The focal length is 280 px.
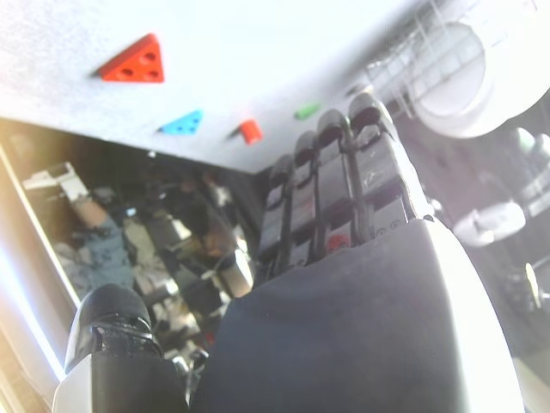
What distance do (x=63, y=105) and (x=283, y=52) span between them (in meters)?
0.222

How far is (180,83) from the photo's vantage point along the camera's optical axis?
0.918 ft

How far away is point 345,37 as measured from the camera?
36.3 cm

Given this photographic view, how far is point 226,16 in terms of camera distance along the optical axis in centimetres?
22.6

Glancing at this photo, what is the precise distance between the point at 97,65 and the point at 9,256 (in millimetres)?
355

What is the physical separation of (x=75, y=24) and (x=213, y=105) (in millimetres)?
197

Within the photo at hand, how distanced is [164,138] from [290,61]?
19.0 cm

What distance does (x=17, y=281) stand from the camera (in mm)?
382

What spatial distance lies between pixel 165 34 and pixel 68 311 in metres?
0.424

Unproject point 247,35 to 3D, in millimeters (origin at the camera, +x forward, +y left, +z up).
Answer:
(262, 44, 171)

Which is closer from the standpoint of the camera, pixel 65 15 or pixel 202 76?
pixel 65 15

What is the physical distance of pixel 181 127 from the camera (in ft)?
1.187

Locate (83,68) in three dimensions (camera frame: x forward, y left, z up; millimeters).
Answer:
(200, 152, 109)

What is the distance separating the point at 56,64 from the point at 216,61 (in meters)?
0.134

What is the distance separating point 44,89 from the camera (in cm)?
19.8

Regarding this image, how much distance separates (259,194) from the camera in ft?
3.631

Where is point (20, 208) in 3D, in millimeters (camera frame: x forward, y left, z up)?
(430, 427, 18)

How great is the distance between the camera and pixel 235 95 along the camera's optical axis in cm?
36.3

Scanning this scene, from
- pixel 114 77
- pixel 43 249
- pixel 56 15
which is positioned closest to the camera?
pixel 56 15

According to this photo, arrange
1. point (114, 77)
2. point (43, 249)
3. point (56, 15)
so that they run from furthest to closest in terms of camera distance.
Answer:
1. point (43, 249)
2. point (114, 77)
3. point (56, 15)

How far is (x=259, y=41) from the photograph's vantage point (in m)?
0.281

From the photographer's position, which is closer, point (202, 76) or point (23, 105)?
point (23, 105)
